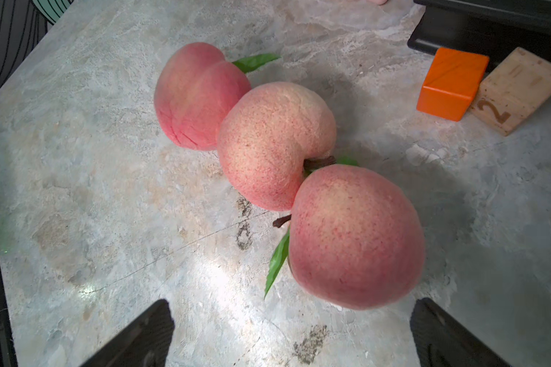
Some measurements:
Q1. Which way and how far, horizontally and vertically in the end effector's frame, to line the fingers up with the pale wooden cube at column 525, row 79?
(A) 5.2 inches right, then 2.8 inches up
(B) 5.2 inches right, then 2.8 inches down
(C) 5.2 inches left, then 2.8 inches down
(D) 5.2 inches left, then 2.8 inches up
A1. (A)

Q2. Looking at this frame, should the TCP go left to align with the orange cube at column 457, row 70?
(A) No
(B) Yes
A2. (A)

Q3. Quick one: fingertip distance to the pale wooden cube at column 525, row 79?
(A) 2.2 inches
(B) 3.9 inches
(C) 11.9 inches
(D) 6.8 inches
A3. (D)

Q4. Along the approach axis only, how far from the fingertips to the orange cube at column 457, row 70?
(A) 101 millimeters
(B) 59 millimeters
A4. (A)

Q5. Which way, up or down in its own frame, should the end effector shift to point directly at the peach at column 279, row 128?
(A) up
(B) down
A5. (A)

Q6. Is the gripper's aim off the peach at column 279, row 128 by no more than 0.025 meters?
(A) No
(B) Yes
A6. (A)

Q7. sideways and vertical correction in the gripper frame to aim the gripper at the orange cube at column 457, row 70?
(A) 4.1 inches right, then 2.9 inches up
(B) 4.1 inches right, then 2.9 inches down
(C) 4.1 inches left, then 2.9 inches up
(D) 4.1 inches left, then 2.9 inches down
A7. (A)

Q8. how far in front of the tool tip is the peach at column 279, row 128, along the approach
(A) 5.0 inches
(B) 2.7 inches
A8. (B)

